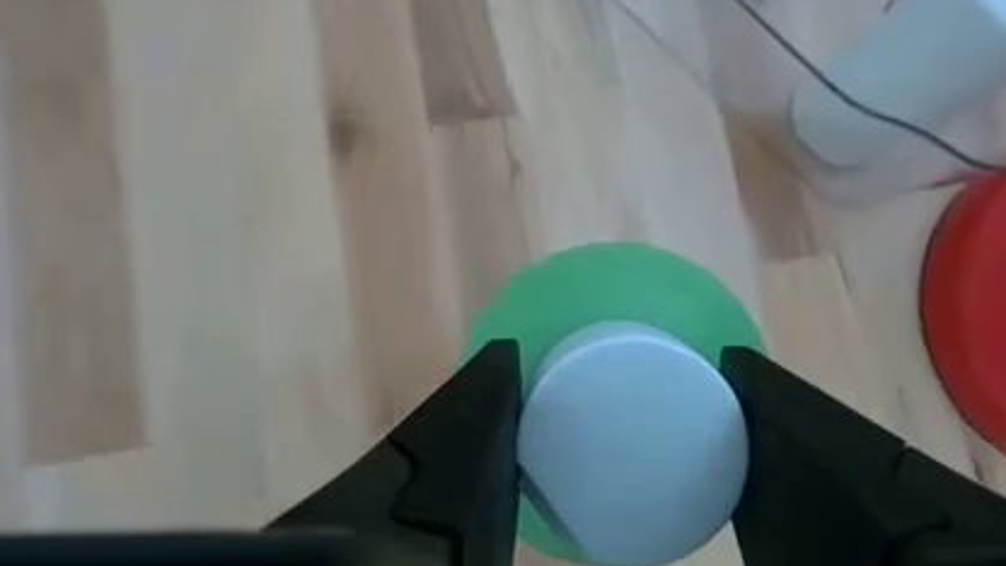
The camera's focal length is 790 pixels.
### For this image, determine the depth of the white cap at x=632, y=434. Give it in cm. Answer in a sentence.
The distance between the lens and the white cap at x=632, y=434 is 8.9 centimetres.

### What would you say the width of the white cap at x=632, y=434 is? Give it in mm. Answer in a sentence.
The real width of the white cap at x=632, y=434 is roughly 27 millimetres.

